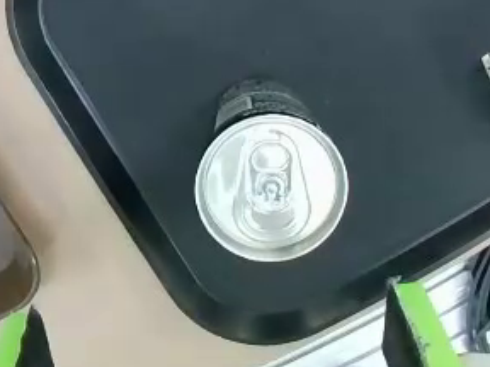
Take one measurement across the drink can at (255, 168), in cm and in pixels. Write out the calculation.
True size ≈ 5.0 cm
Endpoints: (205, 152), (346, 198)
Size in the image = sqrt((346 - 205)^2 + (198 - 152)^2) = 148 px
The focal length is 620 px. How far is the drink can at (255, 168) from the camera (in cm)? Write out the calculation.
Distance from the camera = focal length * true size / size in the image = 620 * 5.0 / 148 = 20.9 cm
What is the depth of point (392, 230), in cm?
32.0
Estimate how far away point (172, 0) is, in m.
0.307
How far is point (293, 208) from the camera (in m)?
0.202
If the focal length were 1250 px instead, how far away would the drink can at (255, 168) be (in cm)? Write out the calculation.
Distance from the camera = focal length * true size / size in the image = 1250 * 5.0 / 148 = 42.2 cm
